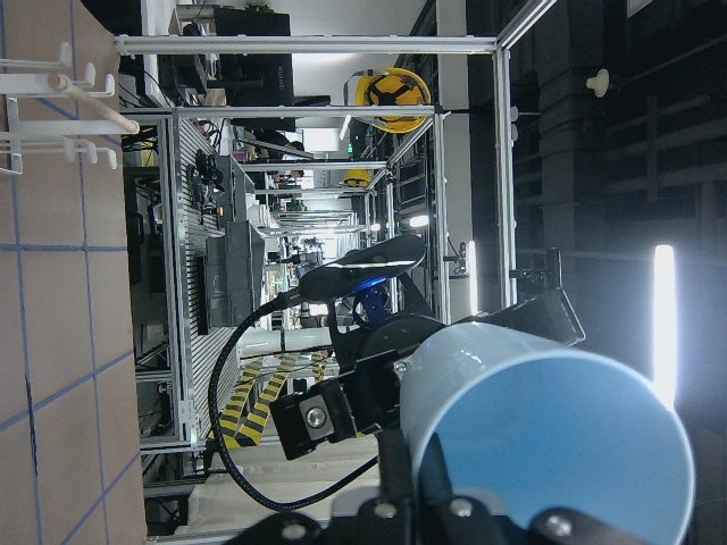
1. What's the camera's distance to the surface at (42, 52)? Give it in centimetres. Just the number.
88.8
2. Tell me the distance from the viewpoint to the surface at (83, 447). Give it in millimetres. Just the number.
910
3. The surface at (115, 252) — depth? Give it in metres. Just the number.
1.123
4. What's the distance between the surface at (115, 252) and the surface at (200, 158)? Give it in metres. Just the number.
1.071
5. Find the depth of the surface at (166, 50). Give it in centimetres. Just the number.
127.1
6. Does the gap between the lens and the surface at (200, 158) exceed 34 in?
Yes
